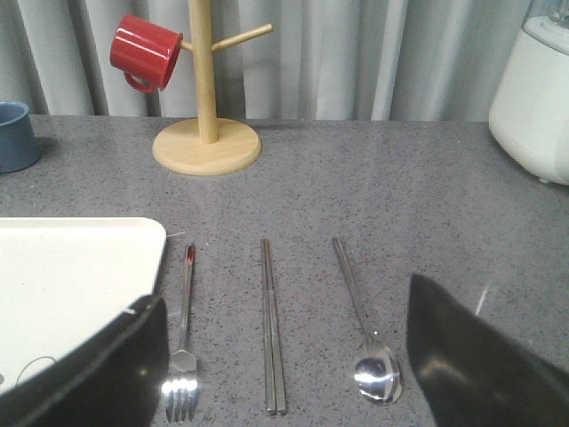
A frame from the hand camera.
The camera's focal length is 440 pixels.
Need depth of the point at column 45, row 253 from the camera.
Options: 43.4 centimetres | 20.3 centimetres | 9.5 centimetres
43.4 centimetres
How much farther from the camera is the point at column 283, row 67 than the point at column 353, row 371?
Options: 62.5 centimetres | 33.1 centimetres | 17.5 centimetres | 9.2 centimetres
33.1 centimetres
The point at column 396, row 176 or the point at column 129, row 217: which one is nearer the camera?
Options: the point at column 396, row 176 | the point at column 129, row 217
the point at column 129, row 217
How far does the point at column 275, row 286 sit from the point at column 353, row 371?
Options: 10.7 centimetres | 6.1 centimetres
10.7 centimetres
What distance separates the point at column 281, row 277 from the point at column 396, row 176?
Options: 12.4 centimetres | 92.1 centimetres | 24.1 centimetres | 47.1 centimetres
24.1 centimetres
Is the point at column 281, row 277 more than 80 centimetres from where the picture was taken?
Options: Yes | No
No
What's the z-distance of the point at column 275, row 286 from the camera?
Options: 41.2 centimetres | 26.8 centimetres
41.2 centimetres
